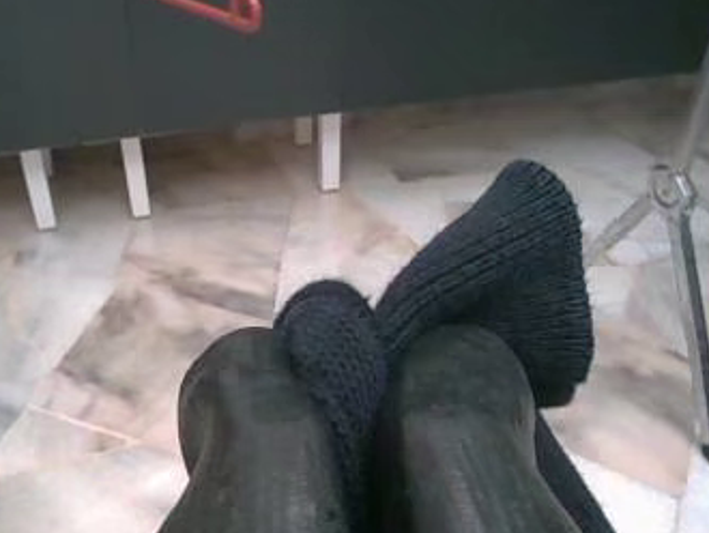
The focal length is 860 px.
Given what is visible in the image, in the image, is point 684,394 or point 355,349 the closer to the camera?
point 355,349

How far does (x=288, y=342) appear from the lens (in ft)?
0.287

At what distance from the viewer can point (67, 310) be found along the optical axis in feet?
4.623

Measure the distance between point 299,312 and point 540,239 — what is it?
0.031 meters

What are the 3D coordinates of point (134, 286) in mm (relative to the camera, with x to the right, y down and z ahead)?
(-378, 36, 1466)

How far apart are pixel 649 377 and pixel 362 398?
1.287 m

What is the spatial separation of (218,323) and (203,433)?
1322mm

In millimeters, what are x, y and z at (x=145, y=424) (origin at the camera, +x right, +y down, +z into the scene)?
(-292, 222, 1180)

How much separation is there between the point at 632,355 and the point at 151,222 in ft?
2.936

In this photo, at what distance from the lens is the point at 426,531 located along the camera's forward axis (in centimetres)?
6.4

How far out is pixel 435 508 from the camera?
0.065 metres

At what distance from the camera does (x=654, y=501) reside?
1.086 m

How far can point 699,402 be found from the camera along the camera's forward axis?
3.818ft

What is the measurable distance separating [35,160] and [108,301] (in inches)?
12.78

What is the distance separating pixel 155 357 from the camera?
1.306 metres

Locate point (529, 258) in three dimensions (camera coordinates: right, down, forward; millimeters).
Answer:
(20, -1, 102)

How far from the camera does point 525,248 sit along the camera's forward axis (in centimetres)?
10.2

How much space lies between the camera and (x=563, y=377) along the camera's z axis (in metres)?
0.113
